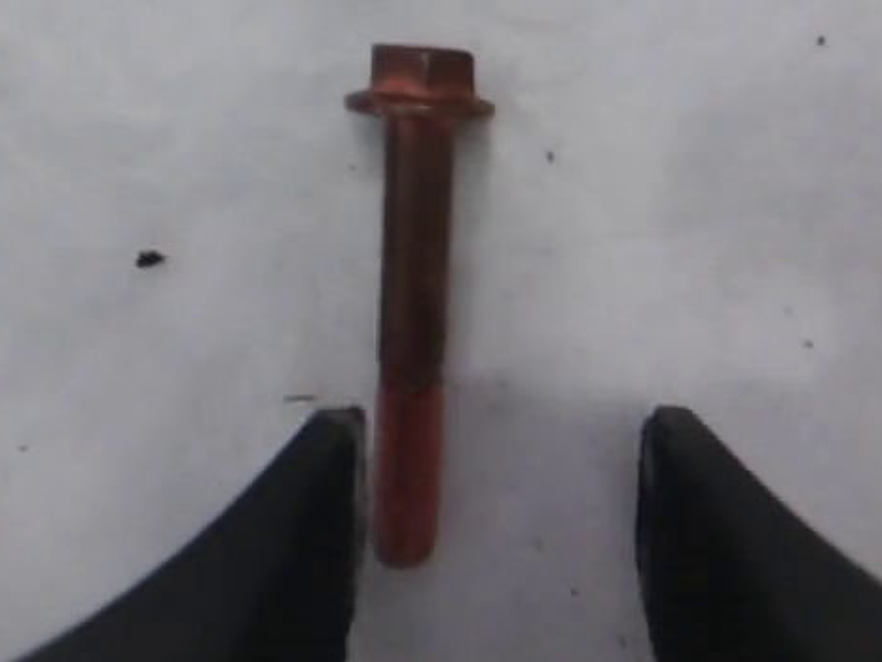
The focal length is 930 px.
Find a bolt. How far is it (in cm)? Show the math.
Pixel: (414, 296)
Endpoints: (419, 46), (419, 562)
Apparent size = 562 − 46 = 516 px
True size ≈ 7.3 cm
Distance from the camera = focal length × true size / apparent size = 930 × 7.3 / 516 = 13.2 cm
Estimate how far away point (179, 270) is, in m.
0.134
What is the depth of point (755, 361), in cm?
13.4
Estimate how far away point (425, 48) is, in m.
0.125
